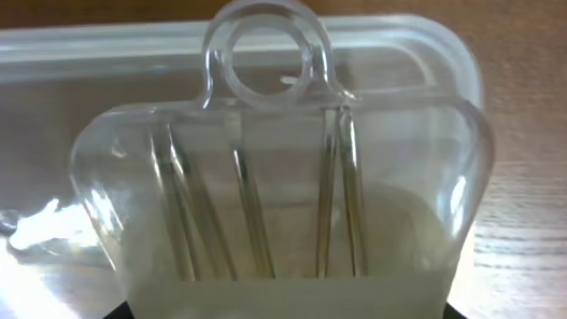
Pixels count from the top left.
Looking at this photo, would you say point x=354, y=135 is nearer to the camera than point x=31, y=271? yes
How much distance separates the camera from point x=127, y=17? 17.3 cm
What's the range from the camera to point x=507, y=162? 19.1 cm
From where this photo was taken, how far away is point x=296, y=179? 19.2 cm
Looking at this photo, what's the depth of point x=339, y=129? 18.5 cm
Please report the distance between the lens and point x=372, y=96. 18.1 cm
